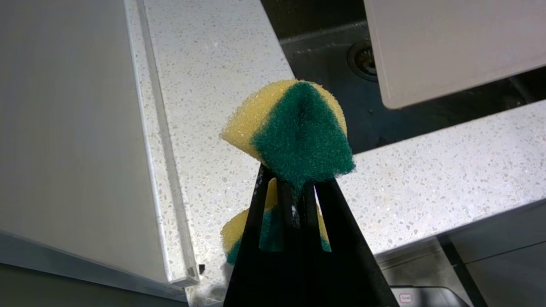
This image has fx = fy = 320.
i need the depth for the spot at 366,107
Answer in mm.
641 millimeters, roughly.

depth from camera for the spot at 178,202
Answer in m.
Looks like 0.306 meters.

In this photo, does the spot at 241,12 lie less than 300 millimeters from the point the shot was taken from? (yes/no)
no

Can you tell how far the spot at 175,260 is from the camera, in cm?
Roughly 27.4 centimeters from the viewpoint.

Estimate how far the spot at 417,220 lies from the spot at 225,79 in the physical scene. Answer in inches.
Close to 10.2 inches.

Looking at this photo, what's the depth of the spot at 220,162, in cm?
Maybe 33.0 centimeters.

